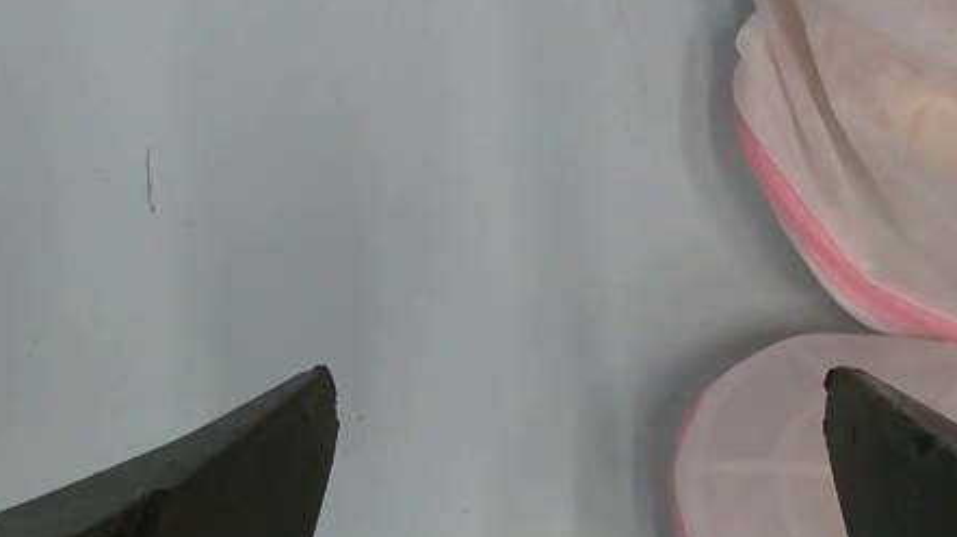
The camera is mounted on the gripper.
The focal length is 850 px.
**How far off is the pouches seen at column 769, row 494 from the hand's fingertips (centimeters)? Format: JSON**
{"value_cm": 15.9}

